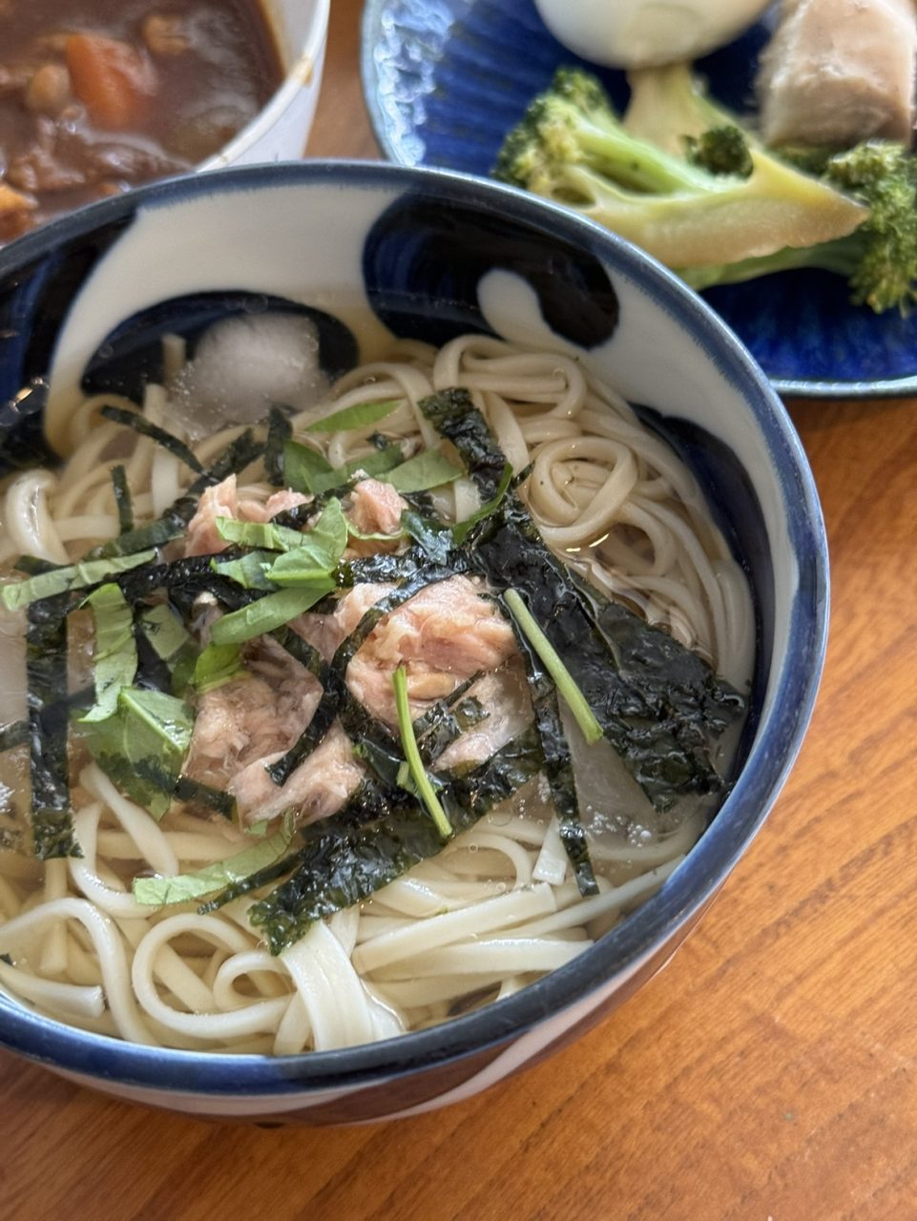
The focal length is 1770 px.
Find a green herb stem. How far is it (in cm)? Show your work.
Location: (415, 755)
Edge pixels: (394, 672), (444, 838)
Span in pixels = √((444 − 394)² + (838 − 672)²) = 173 px
Real span ≈ 2.7 cm
Depth = focal length × real span ÷ span in pixels = 1770 × 2.7 ÷ 173 = 27.6 cm
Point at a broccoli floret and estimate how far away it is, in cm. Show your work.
Location: (669, 178)
Edge pixels: (519, 123), (848, 234)
Span in pixels = √((848 − 519)² + (234 − 123)²) = 347 px
Real span ≈ 7.1 cm
Depth = focal length × real span ÷ span in pixels = 1770 × 7.1 ÷ 347 = 36.2 cm
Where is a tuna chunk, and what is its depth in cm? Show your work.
Location: (430, 646)
Edge pixels: (350, 689), (496, 610)
Span in pixels = √((496 − 350)² + (689 − 610)²) = 166 px
Real span ≈ 2.7 cm
Depth = focal length × real span ÷ span in pixels = 1770 × 2.7 ÷ 166 = 28.8 cm
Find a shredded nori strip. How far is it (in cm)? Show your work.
Location: (596, 632)
Edge pixels: (420, 402), (717, 790)
Span in pixels = √((717 − 420)² + (790 − 402)²) = 489 px
Real span ≈ 8.1 cm
Depth = focal length × real span ÷ span in pixels = 1770 × 8.1 ÷ 489 = 29.3 cm
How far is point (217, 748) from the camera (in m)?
0.293
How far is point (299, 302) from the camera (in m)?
0.328
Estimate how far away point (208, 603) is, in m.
0.300
